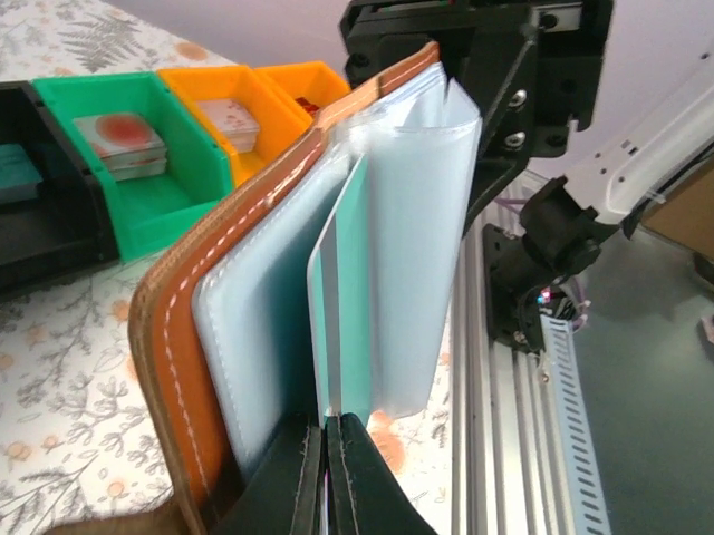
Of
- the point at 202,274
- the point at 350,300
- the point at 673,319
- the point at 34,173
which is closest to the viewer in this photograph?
the point at 202,274

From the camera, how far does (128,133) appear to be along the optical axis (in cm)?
46.6

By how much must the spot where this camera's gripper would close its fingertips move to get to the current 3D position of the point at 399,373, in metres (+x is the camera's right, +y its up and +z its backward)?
(0.019, 0.003, -0.048)

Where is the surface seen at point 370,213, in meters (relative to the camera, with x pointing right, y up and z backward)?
(0.003, 0.013, -0.116)

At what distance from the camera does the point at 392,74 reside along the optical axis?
0.14 metres

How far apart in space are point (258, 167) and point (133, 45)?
0.28 meters

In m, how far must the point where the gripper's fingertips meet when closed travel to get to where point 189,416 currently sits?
0.03

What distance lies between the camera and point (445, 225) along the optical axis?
122 mm

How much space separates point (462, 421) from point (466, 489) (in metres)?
0.06

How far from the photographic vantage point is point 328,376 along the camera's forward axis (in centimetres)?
9.9

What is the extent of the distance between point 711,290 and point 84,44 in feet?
3.36

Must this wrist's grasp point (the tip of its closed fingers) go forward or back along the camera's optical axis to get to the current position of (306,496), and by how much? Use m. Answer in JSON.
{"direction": "back", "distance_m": 0.031}

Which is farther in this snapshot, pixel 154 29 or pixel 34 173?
pixel 154 29

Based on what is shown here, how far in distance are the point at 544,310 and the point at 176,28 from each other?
698 mm

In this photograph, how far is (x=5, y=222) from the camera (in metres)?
0.39

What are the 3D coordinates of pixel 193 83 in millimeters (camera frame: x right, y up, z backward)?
(-181, 204, -519)

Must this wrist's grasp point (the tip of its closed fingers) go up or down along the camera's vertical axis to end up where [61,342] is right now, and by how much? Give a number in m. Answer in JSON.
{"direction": "down", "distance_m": 0.024}

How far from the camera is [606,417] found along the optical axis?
1.800 feet

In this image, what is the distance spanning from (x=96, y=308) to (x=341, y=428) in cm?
36.5

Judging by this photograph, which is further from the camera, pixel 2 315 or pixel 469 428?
pixel 469 428

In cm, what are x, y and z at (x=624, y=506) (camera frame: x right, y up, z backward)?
(25.4, -22.8, -48.0)

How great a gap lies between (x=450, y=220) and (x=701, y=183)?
0.89 metres

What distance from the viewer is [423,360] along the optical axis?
0.14m

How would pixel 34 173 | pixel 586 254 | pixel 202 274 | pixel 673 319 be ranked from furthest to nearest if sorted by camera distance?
pixel 673 319, pixel 586 254, pixel 34 173, pixel 202 274

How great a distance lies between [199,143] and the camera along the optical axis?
0.45m

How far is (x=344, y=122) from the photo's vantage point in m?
0.11
